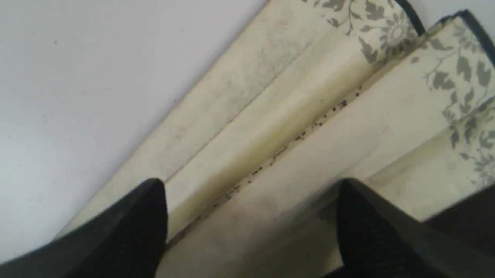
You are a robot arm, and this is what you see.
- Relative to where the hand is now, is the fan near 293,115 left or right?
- My answer: right.
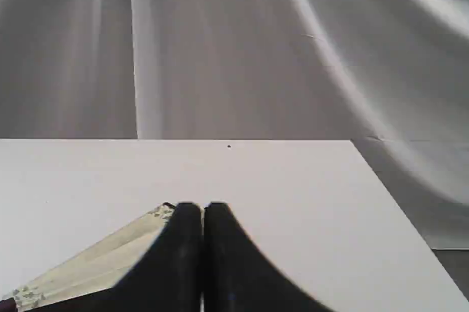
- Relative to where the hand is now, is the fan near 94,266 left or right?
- My answer: left.
